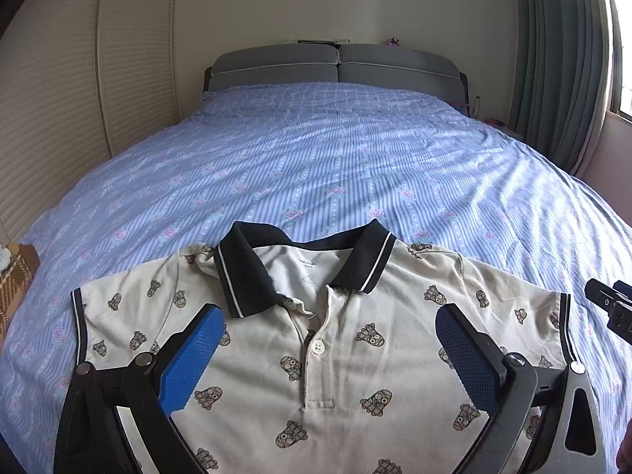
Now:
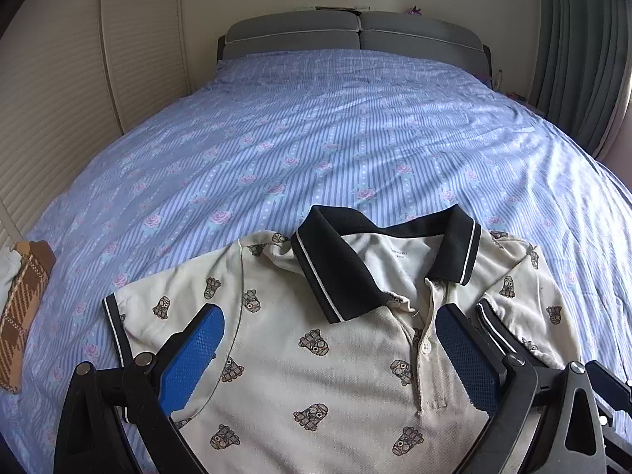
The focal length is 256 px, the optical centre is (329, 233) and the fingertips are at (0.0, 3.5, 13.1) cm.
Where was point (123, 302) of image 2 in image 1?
[86, 294]
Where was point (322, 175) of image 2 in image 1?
[258, 198]
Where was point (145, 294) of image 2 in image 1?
[103, 289]
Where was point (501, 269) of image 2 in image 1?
[420, 278]
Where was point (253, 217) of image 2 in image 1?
[194, 232]
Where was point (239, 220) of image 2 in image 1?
[183, 235]
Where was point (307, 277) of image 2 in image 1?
[221, 280]
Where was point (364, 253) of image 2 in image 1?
[272, 262]
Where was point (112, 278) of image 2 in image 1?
[82, 278]
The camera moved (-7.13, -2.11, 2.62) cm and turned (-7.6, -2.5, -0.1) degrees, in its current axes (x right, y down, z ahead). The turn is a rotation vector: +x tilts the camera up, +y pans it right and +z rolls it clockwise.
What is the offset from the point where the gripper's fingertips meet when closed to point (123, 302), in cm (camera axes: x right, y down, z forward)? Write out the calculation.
Match in image 1: (86, 294)
Lens distortion: too large to triangulate
Depth ≈ 17.3 cm
Right of the camera ≈ -19.0 cm
Down from the camera ≈ 6.3 cm
From the fingertips = (right, down, depth) − fingertips = (-19.0, 6.3, 17.3) − (0.0, 3.5, 13.1) = (-19.0, 2.8, 4.2) cm
Would the fingertips close on that exact spot? no
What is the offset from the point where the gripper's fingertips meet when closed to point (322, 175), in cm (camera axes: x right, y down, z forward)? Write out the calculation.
Match in image 1: (258, 198)
Lens distortion: small
Corrected for the turn = (258, 198) rotated by (7.6, 2.5, 0.1) degrees = (268, 163)
Parallax in x = 268 − 322 = -54 px
Pixels from centre = 268 − 329 = -61 px
Depth = (focal length × move right − pixels from centre × move ahead) / parallax = (256 × (-7.13) − (-61) × 2.62) / (-54) = (-1825.28 − (-159.82)) / (-54) = -1665.46 / (-54) = 30.8 cm
Right of the camera = (x − centre x) × depth / focal length = (322 − 329) × 30.8 / 256 = -0.8 cm
Down from the camera = (y − centre y) × depth / focal length = (175 − 233) × 30.8 / 256 = -7.0 cm
From the fingertips = (right, down, depth) − fingertips = (-0.8, -7.0, 30.8) − (0.0, 3.5, 13.1) = (-0.8, -10.5, 17.7) cm
Would the fingertips close on that exact spot? no
